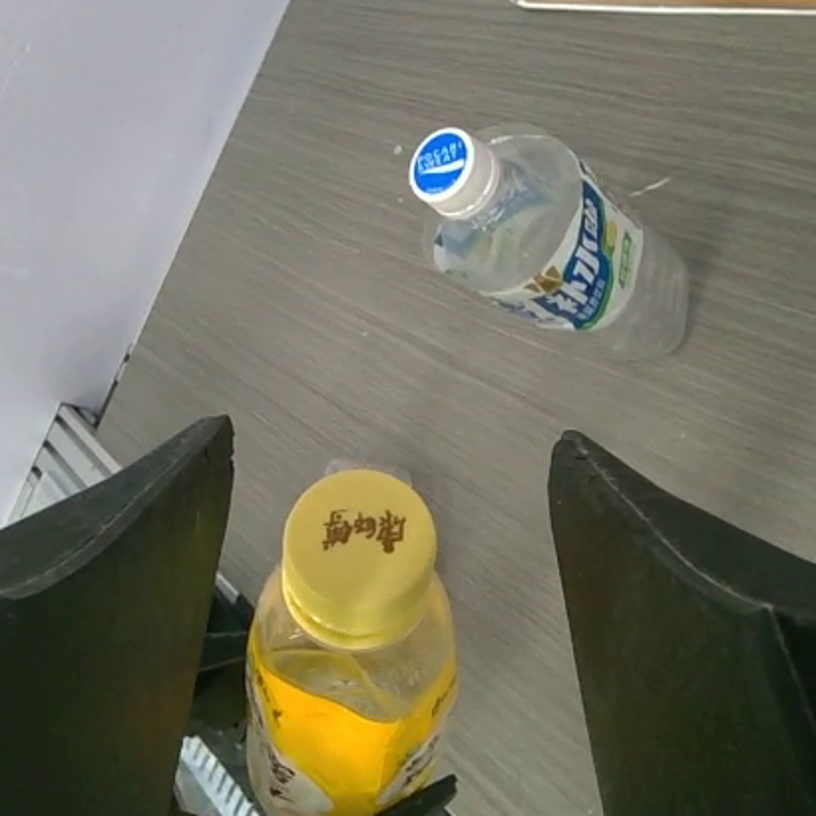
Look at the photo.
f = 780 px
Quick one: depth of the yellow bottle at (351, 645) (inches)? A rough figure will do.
6 in.

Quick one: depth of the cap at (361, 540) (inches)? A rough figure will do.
6 in.

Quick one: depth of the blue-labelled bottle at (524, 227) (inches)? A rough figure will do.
12 in.

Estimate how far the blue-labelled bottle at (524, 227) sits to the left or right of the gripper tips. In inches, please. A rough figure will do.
Right: 2 in.

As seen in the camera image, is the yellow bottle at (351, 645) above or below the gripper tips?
Below.

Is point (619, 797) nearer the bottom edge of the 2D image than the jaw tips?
Yes.

